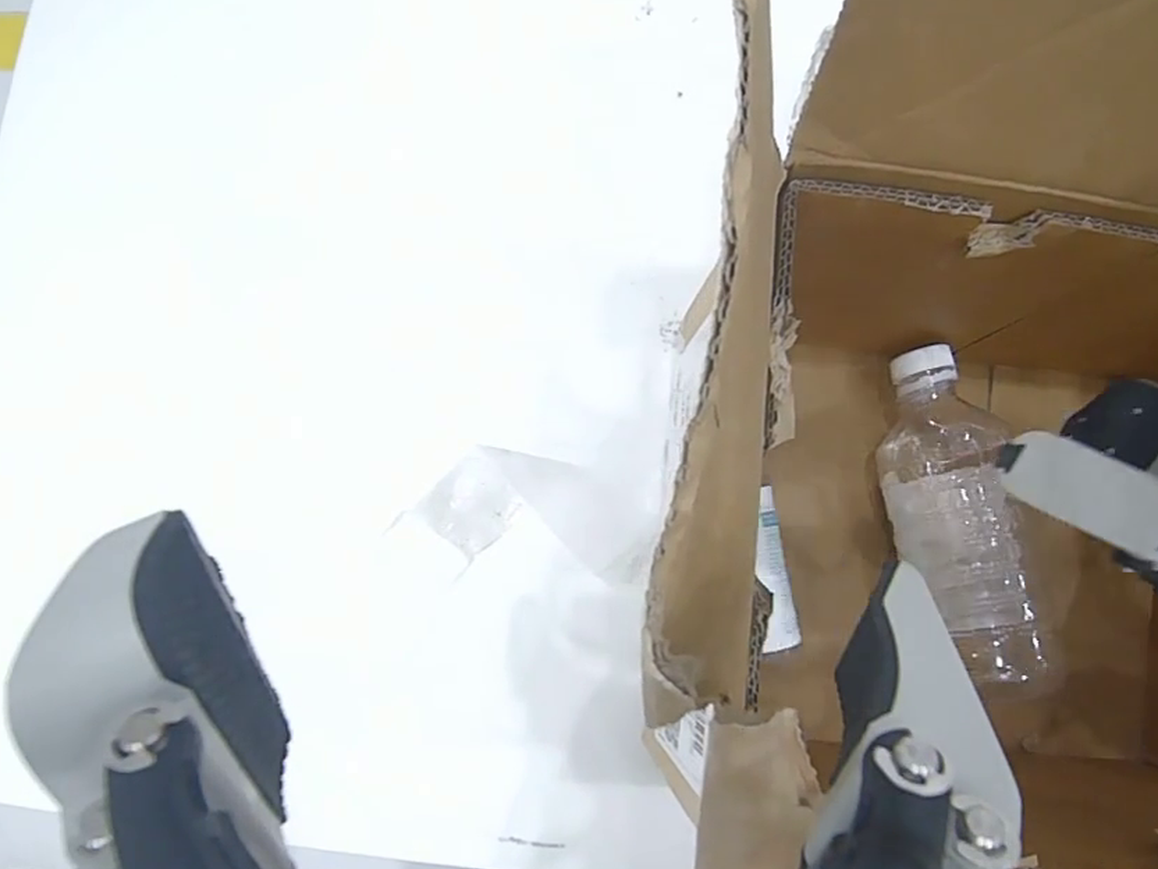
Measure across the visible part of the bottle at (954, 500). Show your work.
Real size ≈ 18.6 cm
Endpoints: (922, 348), (996, 694)
Apparent size = √((996 - 922)² + (694 - 348)²) = 354 px
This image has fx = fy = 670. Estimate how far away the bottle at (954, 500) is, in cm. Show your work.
Depth = focal length · real size / apparent size = 670 · 18.6 / 354 = 35.2 cm
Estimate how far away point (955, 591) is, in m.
0.34
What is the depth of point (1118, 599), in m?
0.37
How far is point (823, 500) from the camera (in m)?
0.38
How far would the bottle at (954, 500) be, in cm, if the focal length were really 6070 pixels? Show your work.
Depth = focal length · real size / apparent size = 6070 · 18.6 / 354 = 318.9 cm
